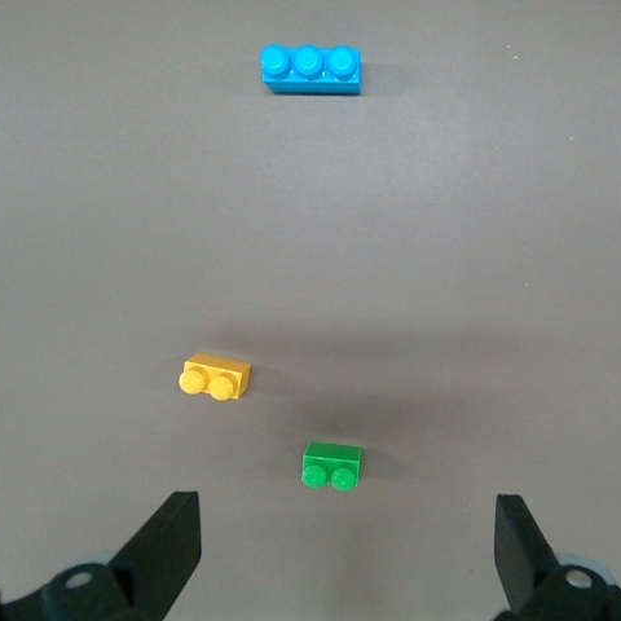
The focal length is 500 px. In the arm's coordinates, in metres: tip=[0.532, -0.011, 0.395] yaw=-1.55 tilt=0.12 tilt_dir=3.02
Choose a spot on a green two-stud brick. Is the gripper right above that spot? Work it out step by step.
Green two-stud brick: at (333, 465)
Going straight down, the gripper lands at: (378, 297)
Offset right in the picture ≈ -0.052 m
Offset up in the picture ≈ -0.177 m
Picture right, in the arm's axes = (cos(yaw), sin(yaw)) = (cos(-1.55), sin(-1.55)) = (0.021, -1.000)
Picture up, in the arm's axes = (-sin(yaw), cos(yaw)) = (1.000, 0.021)
Move = offset right * picture right + offset up * picture up = -0.052 * (0.021, -1.000) + (-0.177) * (1.000, 0.021) = (-0.178, 0.048) m
Goal = tip + move = (0.532, -0.011) + (-0.178, 0.048) = (0.354, 0.037) m
Distance to move = sqrt((-0.178)^2 + 0.048^2) = 0.184 m
Lined up (within 0.02 m)? 0.184 >= 0.02, so no
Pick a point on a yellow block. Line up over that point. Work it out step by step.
Yellow block: at (217, 375)
Going straight down, the gripper lands at: (378, 297)
Offset right in the picture ≈ -0.170 m
Offset up in the picture ≈ -0.073 m
Picture right, in the arm's axes = (cos(yaw), sin(yaw)) = (cos(-1.55), sin(-1.55)) = (0.021, -1.000)
Picture up, in the arm's axes = (-sin(yaw), cos(yaw)) = (1.000, 0.021)
Move = offset right * picture right + offset up * picture up = -0.170 * (0.021, -1.000) + (-0.073) * (1.000, 0.021) = (-0.077, 0.168) m
Goal = tip + move = (0.532, -0.011) + (-0.077, 0.168) = (0.455, 0.157) m
Distance to move = sqrt((-0.077)^2 + 0.168^2) = 0.185 m
Lined up before moving (within 0.02 m)? 0.185 >= 0.02, so no
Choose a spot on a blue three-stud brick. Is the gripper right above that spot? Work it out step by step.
Blue three-stud brick: at (293, 70)
Going straight down, the gripper lands at: (378, 297)
Offset right in the picture ≈ -0.076 m
Offset up in the picture ≈ 0.227 m
Picture right, in the arm's axes = (cos(yaw), sin(yaw)) = (cos(-1.55), sin(-1.55)) = (0.021, -1.000)
Picture up, in the arm's axes = (-sin(yaw), cos(yaw)) = (1.000, 0.021)
Move = offset right * picture right + offset up * picture up = -0.076 * (0.021, -1.000) + 0.227 * (1.000, 0.021) = (0.225, 0.081) m
Goal = tip + move = (0.532, -0.011) + (0.225, 0.081) = (0.757, 0.070) m
Distance to move = sqrt(0.225^2 + 0.081^2) = 0.239 m
Lined up (within 0.02 m)? 0.239 >= 0.02, so no
